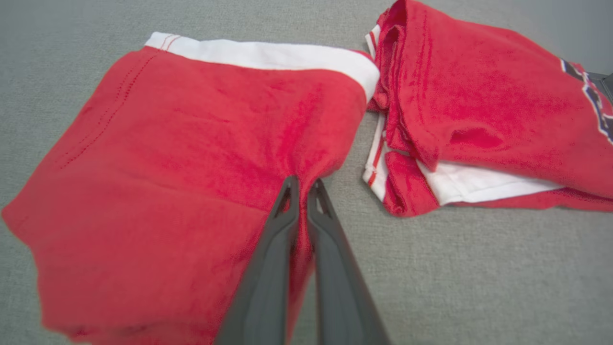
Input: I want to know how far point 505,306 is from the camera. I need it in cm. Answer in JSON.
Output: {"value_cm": 13.1}
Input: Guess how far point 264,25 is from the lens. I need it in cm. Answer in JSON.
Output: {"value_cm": 22.7}
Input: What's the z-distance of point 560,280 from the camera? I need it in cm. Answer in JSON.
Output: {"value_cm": 13.6}
